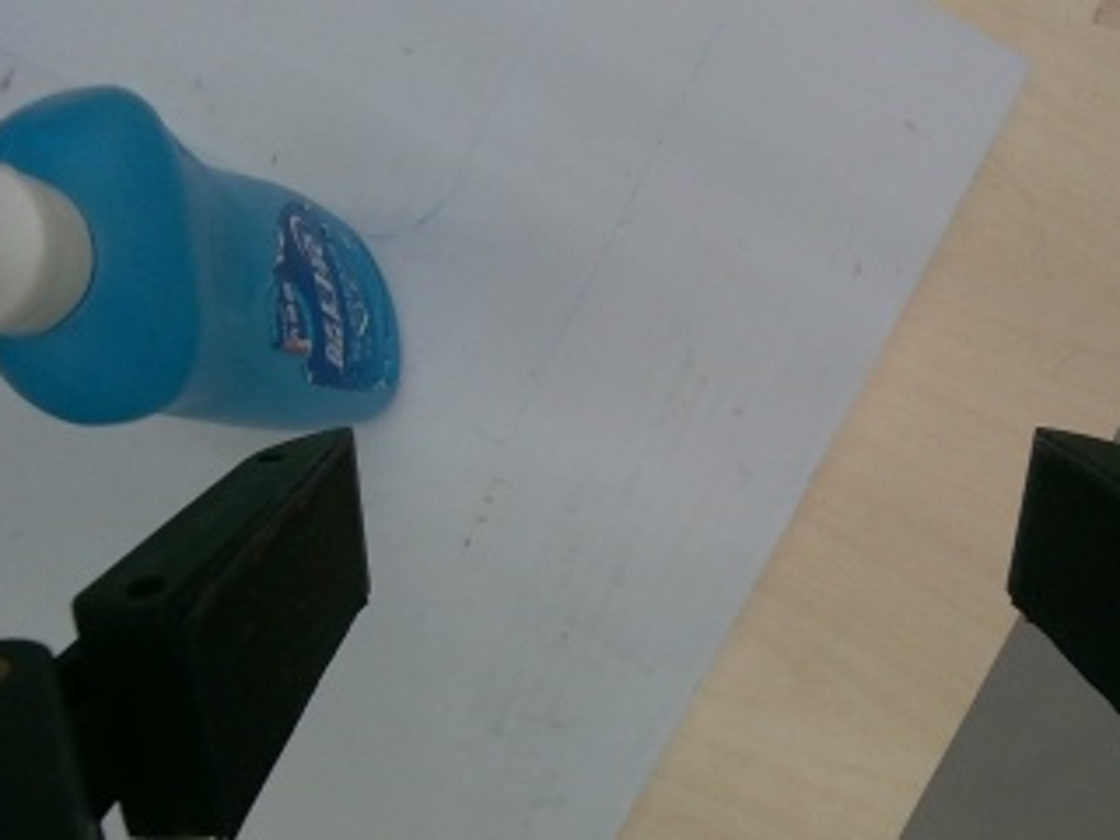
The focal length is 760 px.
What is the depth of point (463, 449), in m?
0.329
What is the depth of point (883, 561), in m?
0.338
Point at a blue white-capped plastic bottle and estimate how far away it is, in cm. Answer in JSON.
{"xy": [155, 288], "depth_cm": 16.9}
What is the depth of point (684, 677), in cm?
32.7
